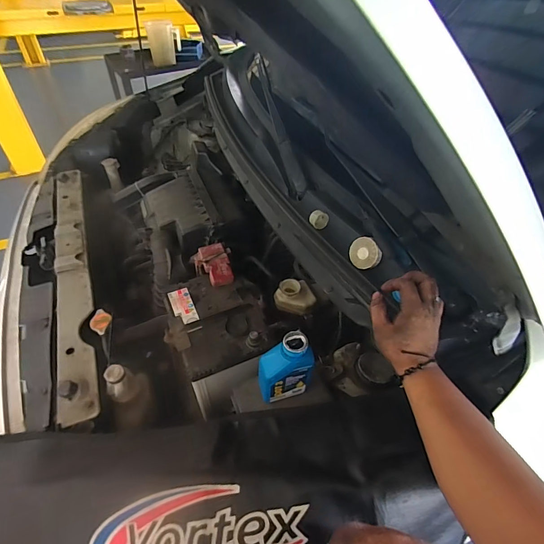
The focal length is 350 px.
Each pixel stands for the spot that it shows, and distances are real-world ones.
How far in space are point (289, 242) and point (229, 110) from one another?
0.54 m

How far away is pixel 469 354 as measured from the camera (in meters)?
0.53

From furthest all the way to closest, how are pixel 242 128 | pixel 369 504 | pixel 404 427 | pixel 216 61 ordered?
pixel 216 61 > pixel 242 128 > pixel 404 427 > pixel 369 504

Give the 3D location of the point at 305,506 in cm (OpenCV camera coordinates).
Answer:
(4.0, 28.2, 42.4)

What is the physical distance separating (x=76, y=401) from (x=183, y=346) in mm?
207

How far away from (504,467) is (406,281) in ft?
0.75

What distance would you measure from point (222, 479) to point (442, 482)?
268 millimetres

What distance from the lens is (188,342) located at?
25.58 inches

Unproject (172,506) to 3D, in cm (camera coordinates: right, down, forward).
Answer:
(-12.7, 29.9, 44.9)

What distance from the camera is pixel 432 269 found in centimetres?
55.8

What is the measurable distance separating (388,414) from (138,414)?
490 mm

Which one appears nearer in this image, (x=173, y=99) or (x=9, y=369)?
(x=9, y=369)

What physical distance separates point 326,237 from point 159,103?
1006mm

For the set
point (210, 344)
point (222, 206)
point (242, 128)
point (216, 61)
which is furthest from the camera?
point (216, 61)

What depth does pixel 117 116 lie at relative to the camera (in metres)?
1.24

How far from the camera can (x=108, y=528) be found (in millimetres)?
457

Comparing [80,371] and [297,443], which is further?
[80,371]

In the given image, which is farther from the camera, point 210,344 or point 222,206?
point 222,206

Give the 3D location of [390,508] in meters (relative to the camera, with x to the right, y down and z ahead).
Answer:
(0.142, 0.283, 0.422)

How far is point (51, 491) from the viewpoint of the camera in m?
0.52

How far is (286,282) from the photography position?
77.9 centimetres

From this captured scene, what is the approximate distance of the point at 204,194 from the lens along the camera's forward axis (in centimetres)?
88.3

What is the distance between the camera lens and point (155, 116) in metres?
1.33
